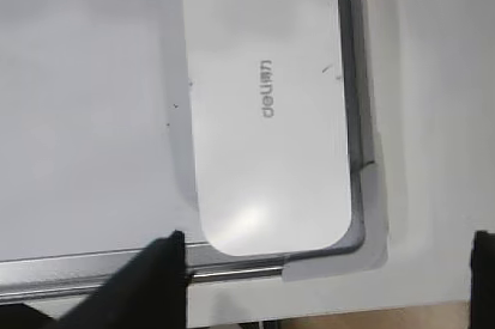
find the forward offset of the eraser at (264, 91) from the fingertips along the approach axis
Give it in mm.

122

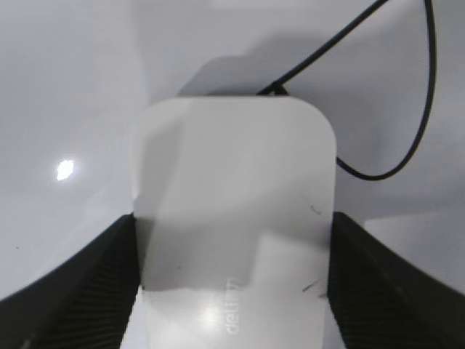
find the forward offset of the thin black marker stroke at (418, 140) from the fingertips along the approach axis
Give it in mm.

23

